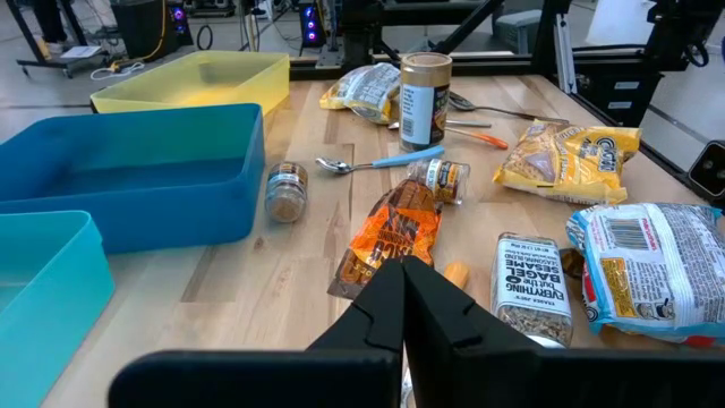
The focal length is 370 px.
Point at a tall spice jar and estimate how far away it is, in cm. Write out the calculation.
Pixel: (425, 100)
Edges: (425, 52), (425, 147)
Apparent span = 147 − 52 = 95 px
Real span ≈ 11.2 cm
Distance = focal length × real span ÷ apparent span = 370 × 11.2 ÷ 95 = 43.6 cm
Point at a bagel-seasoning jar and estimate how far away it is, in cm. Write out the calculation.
Pixel: (532, 288)
Edges: (492, 287), (567, 291)
Apparent span = √((567 − 492)² + (291 − 287)²) = 75 px
Real span ≈ 4.6 cm
Distance = focal length × real span ÷ apparent span = 370 × 4.6 ÷ 75 = 22.7 cm
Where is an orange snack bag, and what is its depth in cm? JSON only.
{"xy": [391, 231], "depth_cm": 31.5}
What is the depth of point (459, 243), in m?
0.330
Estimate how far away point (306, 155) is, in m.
0.474
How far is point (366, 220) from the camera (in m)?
0.330
